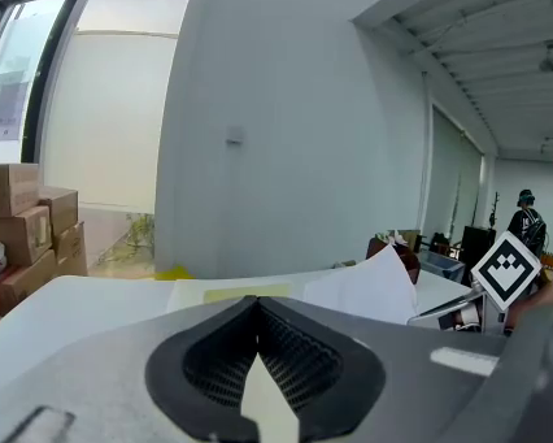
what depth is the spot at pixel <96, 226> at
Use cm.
96.0
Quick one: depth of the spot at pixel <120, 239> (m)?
1.037
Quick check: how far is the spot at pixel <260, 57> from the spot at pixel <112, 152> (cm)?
104.5
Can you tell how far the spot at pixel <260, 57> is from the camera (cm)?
86.9
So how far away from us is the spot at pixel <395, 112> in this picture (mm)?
1395
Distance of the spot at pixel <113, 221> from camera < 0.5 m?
No
